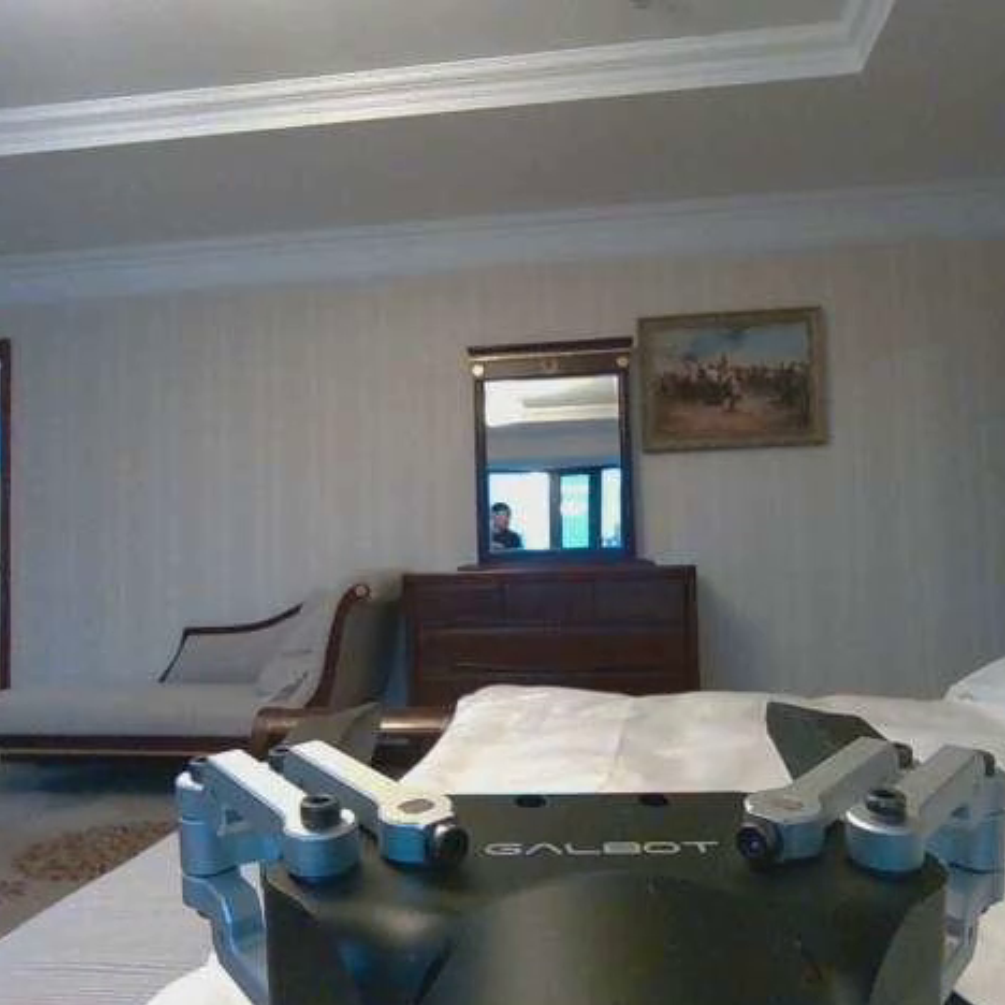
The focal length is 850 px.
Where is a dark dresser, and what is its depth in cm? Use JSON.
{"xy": [604, 628], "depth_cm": 322.9}
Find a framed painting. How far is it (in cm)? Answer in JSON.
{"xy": [729, 376], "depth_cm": 369.2}
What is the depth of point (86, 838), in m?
2.81
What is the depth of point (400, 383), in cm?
386.9
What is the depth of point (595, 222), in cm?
378.7
